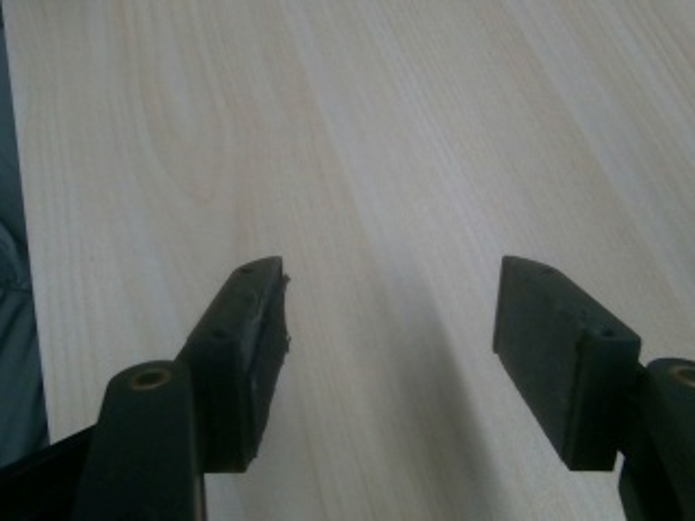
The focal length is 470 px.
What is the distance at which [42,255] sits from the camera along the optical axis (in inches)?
6.16

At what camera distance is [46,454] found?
0.063 m

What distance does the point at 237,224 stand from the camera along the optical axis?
155mm

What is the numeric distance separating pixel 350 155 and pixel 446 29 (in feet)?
0.210

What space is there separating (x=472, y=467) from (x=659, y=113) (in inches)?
5.14

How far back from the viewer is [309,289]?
0.145 m

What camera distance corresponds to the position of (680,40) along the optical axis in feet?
0.545

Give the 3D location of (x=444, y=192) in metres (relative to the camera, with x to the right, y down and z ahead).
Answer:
(0.031, -0.022, 0.154)

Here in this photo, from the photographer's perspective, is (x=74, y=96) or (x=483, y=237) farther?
(x=74, y=96)

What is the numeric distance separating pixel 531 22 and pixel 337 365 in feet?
0.470

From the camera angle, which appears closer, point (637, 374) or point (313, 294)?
point (637, 374)

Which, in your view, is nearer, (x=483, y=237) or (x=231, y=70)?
(x=483, y=237)

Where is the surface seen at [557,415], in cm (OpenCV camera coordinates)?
(3.4, 2.5, 7.6)

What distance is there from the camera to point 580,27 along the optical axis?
171 mm

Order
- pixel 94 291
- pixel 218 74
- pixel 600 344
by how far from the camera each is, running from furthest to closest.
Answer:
pixel 218 74, pixel 94 291, pixel 600 344

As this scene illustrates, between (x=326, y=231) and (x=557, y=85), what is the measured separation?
0.315 feet

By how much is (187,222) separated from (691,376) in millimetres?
139

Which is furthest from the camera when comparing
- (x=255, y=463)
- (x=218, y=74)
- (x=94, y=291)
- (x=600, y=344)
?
(x=218, y=74)

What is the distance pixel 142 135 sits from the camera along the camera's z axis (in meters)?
0.169

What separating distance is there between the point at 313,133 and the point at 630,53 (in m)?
0.116

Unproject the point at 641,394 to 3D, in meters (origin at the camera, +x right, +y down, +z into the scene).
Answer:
(0.042, 0.019, 0.066)

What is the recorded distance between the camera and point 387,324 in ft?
0.459

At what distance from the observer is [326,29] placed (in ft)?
0.589
